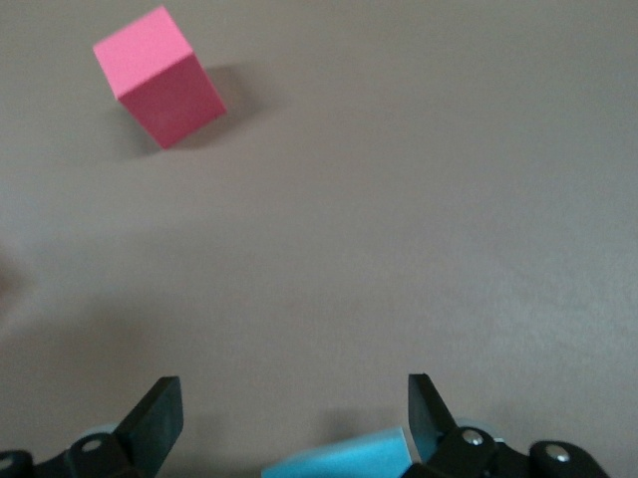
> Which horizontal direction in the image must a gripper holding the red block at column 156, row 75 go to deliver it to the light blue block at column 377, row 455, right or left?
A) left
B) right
B)
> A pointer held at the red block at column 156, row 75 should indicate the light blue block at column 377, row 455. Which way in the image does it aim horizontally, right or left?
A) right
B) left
A)
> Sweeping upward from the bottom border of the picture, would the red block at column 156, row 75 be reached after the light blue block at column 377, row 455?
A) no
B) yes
B)
